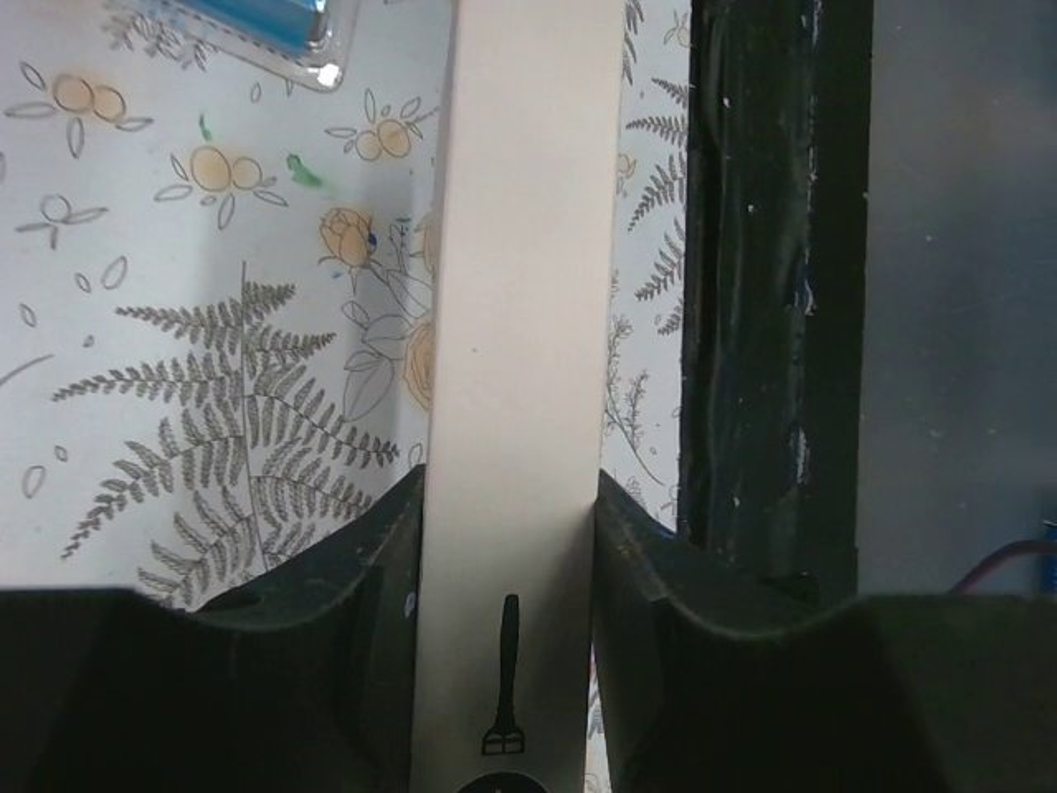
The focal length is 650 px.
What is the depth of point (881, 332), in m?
0.382
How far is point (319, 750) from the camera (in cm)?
6.5
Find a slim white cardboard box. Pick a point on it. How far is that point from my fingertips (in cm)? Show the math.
Where the fingertips would meet: pixel (509, 481), depth ≈ 14.9 cm
Slim white cardboard box: pixel (530, 123), depth ≈ 11.8 cm
Ahead = object depth − fingertip depth = 11.8 − 14.9 = -3.1 cm
Right of the fingertips ≈ 0.4 cm
Down from the fingertips ≈ -6.9 cm
Distance = √(ahead² + right² + down²) = √((-3.1)² + 0.4² + (-6.9)²) = 7.6 cm
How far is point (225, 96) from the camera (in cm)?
19.2
